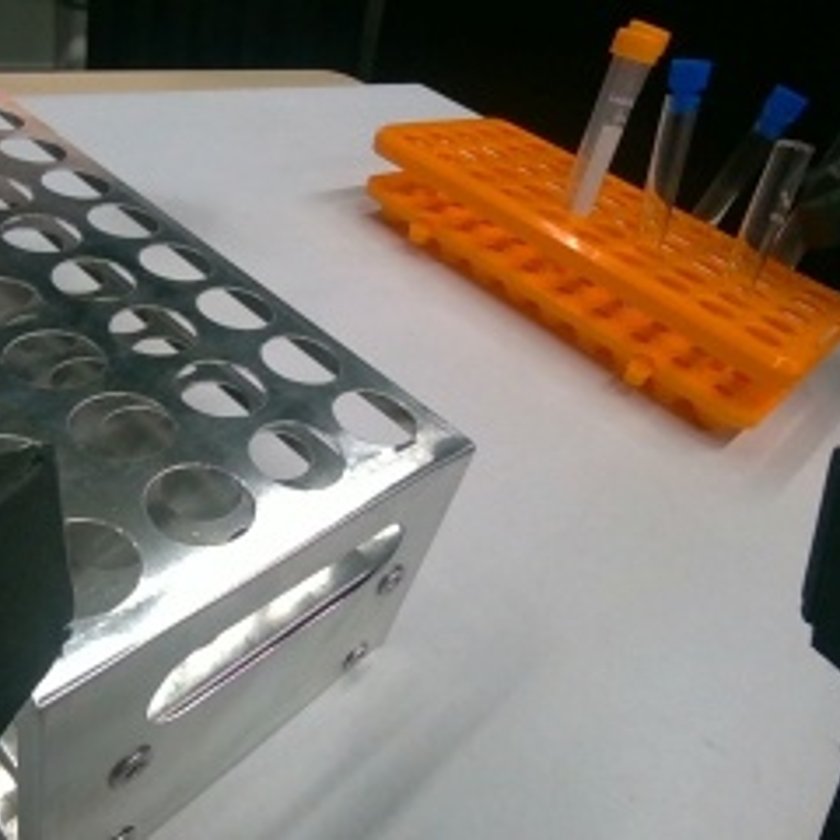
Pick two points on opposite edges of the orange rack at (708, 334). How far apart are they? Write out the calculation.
Real span ≈ 23.1 cm
Opposite edges: (379, 153), (800, 376)
Span in pixels = √((800 - 379)² + (376 - 153)²) = 476 px
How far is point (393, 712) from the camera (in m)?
0.191
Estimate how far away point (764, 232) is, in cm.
35.6
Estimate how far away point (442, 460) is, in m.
0.158
